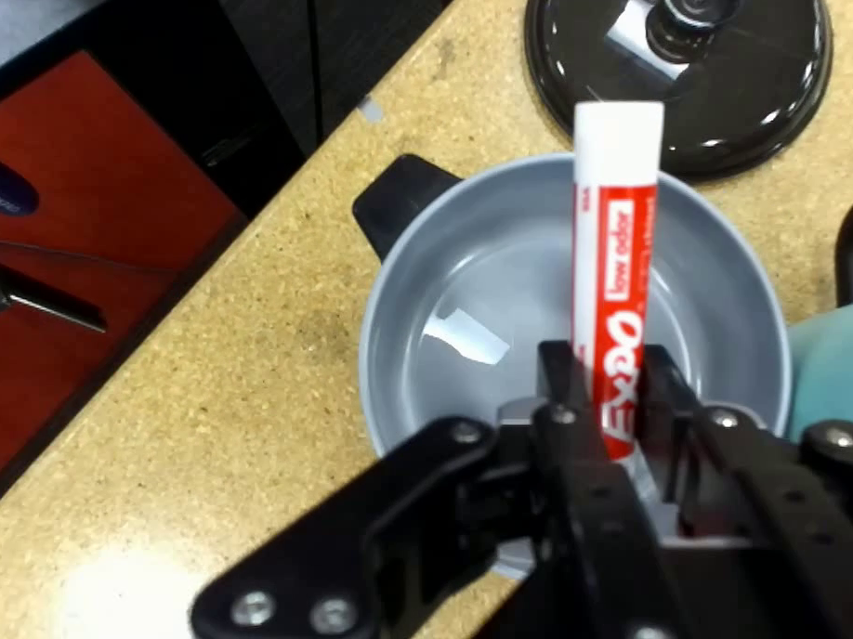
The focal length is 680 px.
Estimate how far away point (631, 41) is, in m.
0.268
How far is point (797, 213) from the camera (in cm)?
26.9
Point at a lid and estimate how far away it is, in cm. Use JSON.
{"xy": [705, 41], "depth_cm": 26.1}
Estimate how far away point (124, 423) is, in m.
0.247
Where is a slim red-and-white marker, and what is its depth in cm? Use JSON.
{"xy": [619, 126], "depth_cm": 15.8}
